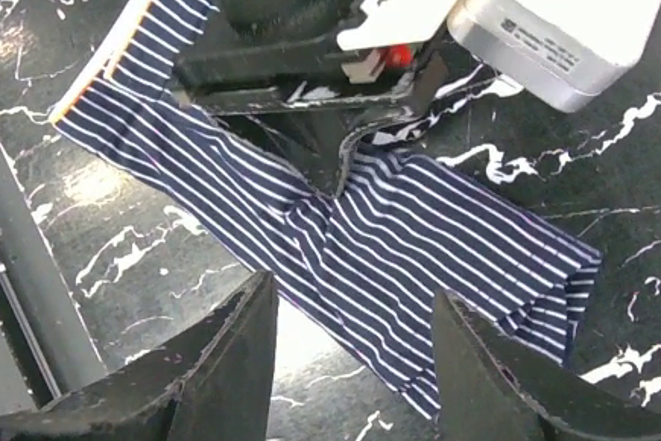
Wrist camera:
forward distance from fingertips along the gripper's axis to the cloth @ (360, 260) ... 4 inches
